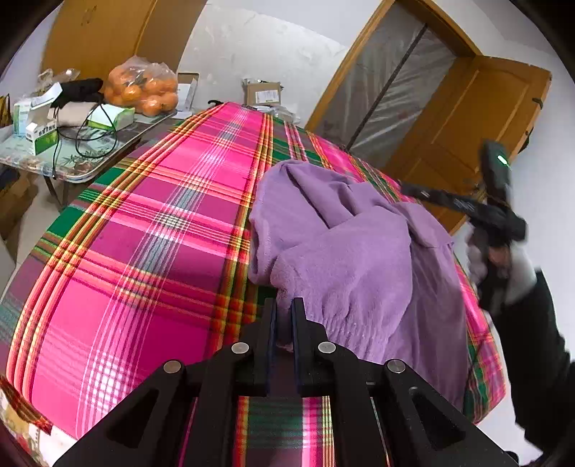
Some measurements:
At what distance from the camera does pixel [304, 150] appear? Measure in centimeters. It's about 46.3cm away.
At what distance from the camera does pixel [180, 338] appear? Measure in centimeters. It's about 12.0cm away.
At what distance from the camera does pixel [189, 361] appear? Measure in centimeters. It's about 11.3cm away.
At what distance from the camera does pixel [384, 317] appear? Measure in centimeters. It's about 16.9cm away.
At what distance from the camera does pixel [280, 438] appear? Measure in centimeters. It's about 9.9cm away.
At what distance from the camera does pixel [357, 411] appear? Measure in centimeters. It's about 4.5cm away.
